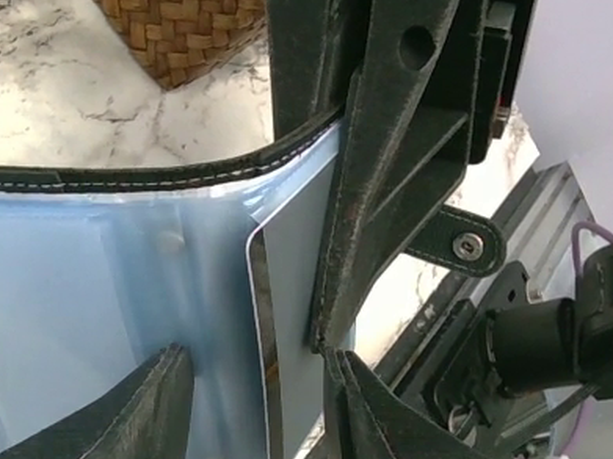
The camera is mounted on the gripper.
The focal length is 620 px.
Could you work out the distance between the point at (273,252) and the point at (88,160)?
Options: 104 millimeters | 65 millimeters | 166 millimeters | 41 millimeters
166 millimeters

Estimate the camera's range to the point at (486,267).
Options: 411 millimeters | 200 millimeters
200 millimeters

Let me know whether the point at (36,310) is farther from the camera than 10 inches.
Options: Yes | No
No

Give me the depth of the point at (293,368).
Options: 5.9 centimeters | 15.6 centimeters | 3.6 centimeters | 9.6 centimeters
15.6 centimeters

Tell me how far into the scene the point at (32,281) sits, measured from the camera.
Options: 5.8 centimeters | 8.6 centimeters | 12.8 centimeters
12.8 centimeters

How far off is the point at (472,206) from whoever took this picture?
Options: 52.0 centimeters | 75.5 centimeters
52.0 centimeters

